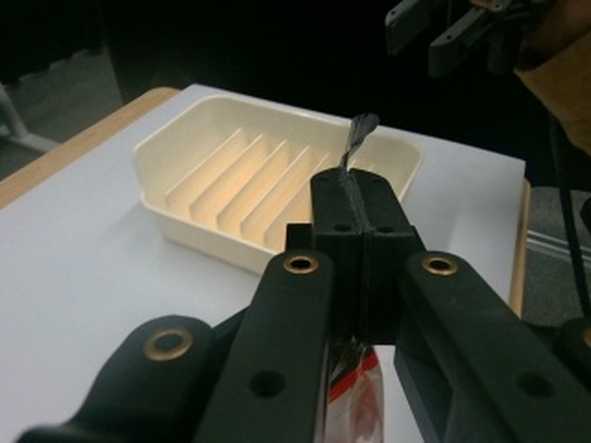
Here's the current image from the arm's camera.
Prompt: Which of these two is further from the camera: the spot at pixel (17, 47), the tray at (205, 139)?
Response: spot at pixel (17, 47)

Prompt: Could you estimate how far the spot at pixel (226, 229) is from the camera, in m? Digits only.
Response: 0.353

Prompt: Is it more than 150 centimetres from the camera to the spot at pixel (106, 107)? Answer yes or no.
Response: Yes.

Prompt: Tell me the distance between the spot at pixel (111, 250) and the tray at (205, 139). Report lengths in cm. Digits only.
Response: 14.7

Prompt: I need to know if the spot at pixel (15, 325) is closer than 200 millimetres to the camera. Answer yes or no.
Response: No.

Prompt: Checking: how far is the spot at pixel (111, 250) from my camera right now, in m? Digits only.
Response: 0.399

